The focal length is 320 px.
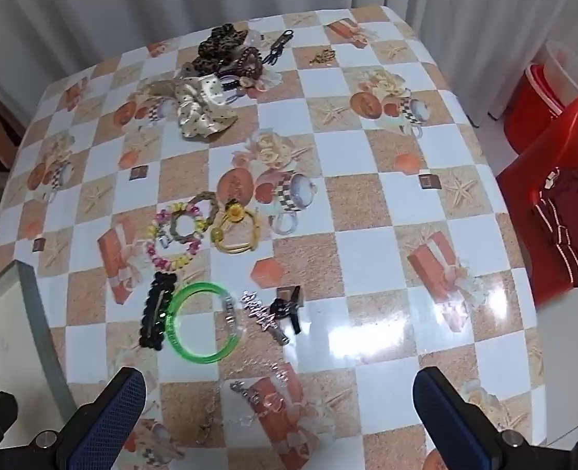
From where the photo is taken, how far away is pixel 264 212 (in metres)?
0.335

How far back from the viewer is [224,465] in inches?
9.30

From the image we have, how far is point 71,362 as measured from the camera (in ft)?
0.917

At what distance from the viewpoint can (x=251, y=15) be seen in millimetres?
631

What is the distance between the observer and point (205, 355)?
0.280 m

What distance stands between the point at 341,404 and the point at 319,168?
0.248 meters

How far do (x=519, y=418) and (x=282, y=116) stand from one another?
0.446 m

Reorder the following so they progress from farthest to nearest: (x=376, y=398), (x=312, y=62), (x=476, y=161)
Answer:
(x=312, y=62)
(x=476, y=161)
(x=376, y=398)

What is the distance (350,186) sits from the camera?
1.123 feet

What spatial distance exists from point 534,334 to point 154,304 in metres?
0.408

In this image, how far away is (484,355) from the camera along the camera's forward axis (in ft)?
0.846

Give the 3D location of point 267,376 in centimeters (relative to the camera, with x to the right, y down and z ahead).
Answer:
(-1.9, 12.9, 27.0)

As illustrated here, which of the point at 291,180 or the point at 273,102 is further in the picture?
the point at 273,102

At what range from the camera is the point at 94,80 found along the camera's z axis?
0.478 metres

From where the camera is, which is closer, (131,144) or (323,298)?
(323,298)

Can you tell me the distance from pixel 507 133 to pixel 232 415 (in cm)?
140.9

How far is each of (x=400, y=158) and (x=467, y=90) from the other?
0.871 m

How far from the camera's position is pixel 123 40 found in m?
0.626

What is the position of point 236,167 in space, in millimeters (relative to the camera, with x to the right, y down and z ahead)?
(-60, -80, 361)

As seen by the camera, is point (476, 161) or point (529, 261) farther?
point (529, 261)

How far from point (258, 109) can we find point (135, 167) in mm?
176

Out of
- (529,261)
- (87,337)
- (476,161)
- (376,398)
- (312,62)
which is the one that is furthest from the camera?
(529,261)

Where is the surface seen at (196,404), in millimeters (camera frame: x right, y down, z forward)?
(-88, 159, 261)
